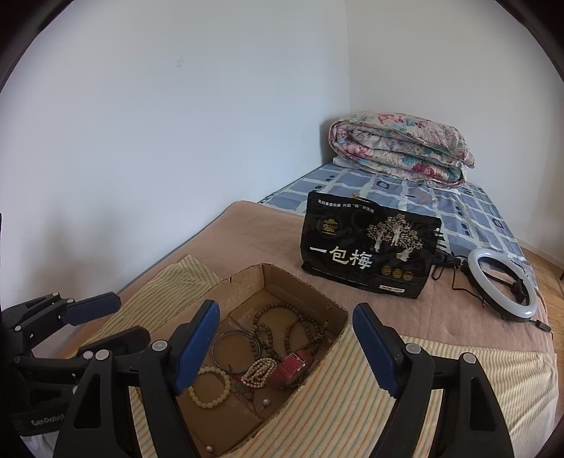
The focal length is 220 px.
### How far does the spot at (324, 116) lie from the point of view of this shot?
97.2 centimetres

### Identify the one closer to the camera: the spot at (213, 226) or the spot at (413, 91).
The spot at (213, 226)

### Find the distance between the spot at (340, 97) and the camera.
108.2 centimetres

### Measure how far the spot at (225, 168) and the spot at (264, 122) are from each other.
22.4 centimetres

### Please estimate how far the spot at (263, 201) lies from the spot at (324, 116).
64.2 centimetres

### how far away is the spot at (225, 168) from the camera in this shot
56.4 centimetres

